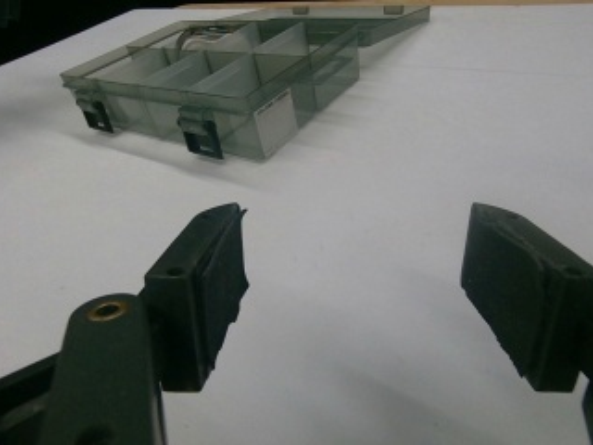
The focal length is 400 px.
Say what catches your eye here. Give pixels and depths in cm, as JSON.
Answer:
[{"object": "box", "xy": [152, 91], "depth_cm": 25.5}]

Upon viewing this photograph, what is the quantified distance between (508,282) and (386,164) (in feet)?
0.49

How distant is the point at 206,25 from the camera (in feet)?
1.19

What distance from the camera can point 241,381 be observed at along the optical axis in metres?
0.14

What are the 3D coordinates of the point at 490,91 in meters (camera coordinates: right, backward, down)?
(0.129, -0.260, -0.087)

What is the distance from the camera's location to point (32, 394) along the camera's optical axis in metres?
0.07

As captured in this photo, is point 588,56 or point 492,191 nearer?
point 492,191

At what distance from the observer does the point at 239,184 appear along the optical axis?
0.768 feet

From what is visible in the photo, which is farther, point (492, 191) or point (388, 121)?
point (388, 121)

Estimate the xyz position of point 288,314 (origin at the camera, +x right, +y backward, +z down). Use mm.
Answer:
(-3, -161, 36)

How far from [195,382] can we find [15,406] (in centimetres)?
2.7

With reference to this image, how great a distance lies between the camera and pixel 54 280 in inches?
8.02

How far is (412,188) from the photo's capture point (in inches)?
8.00

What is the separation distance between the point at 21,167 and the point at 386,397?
11.98 inches

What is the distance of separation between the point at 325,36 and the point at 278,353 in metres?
0.25

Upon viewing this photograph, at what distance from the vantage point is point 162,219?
0.22m

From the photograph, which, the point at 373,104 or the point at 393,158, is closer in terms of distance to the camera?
the point at 393,158

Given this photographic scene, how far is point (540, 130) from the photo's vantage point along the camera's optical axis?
0.718 ft
